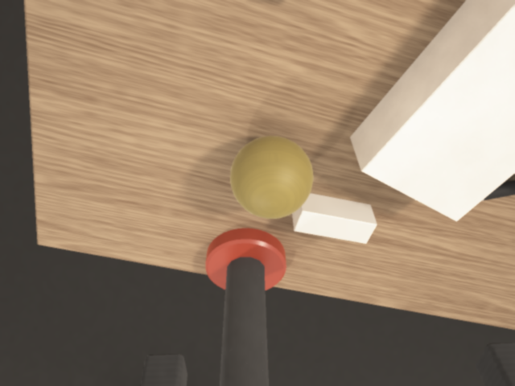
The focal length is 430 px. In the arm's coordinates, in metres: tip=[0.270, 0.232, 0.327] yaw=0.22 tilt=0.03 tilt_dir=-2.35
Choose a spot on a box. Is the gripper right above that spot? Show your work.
Box: pixel (449, 114)
Going straight down, the gripper lands at: (281, 23)
Offset right in the picture ≈ 0.122 m
Offset up in the picture ≈ -0.049 m
Picture right, in the arm's axes = (cos(yaw), sin(yaw)) = (cos(0.22), sin(0.22)) = (0.976, 0.218)
Picture up, in the arm's axes = (-sin(yaw), cos(yaw)) = (-0.218, 0.976)
Move = offset right · picture right + offset up · picture up = 0.122 · (0.976, 0.218) + (-0.049) · (-0.218, 0.976) = (0.130, -0.021) m
Target = tip + move = (0.270, 0.232) + (0.130, -0.021) = (0.400, 0.211) m
Length of the move = √(0.130² + (-0.021)²) = 0.132 m
Lined up (within 0.02 m)? 0.132 ≥ 0.02, so no
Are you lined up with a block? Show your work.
Block: pixel (335, 219)
Going straight down, the gripper lands at: (281, 23)
Offset right in the picture ≈ 0.055 m
Offset up in the picture ≈ -0.174 m
Picture right, in the arm's axes = (cos(yaw), sin(yaw)) = (cos(0.22), sin(0.22)) = (0.976, 0.218)
Picture up, in the arm's axes = (-sin(yaw), cos(yaw)) = (-0.218, 0.976)
Move = offset right · picture right + offset up · picture up = 0.055 · (0.976, 0.218) + (-0.174) · (-0.218, 0.976) = (0.092, -0.158) m
Target = tip + move = (0.270, 0.232) + (0.092, -0.158) = (0.362, 0.074) m
Length of the move = √(0.092² + (-0.158)²) = 0.183 m
Lined up (within 0.02 m)? 0.183 ≥ 0.02, so no
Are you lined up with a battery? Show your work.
Battery: pixel (502, 190)
Going straight down, the gripper lands at: (281, 23)
Offset right in the picture ≈ 0.217 m
Offset up in the picture ≈ -0.155 m
Picture right, in the arm's axes = (cos(yaw), sin(yaw)) = (cos(0.22), sin(0.22)) = (0.976, 0.218)
Picture up, in the arm's axes = (-sin(yaw), cos(yaw)) = (-0.218, 0.976)
Move = offset right · picture right + offset up · picture up = 0.217 · (0.976, 0.218) + (-0.155) · (-0.218, 0.976) = (0.246, -0.104) m
Target = tip + move = (0.270, 0.232) + (0.246, -0.104) = (0.516, 0.128) m
Length of the move = √(0.246² + (-0.104)²) = 0.267 m
Lined up (within 0.02 m)? 0.267 ≥ 0.02, so no
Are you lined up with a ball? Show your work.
Ball: pixel (271, 177)
Going straight down, the gripper lands at: (281, 23)
Offset right in the picture ≈ -0.008 m
Offset up in the picture ≈ -0.097 m
Picture right, in the arm's axes = (cos(yaw), sin(yaw)) = (cos(0.22), sin(0.22)) = (0.976, 0.218)
Picture up, in the arm's axes = (-sin(yaw), cos(yaw)) = (-0.218, 0.976)
Move = offset right · picture right + offset up · picture up = -0.008 · (0.976, 0.218) + (-0.097) · (-0.218, 0.976) = (0.013, -0.096) m
Target = tip + move = (0.270, 0.232) + (0.013, -0.096) = (0.283, 0.136) m
Length of the move = √(0.013² + (-0.096)²) = 0.097 m
Lined up (within 0.02 m)? 0.097 ≥ 0.02, so no
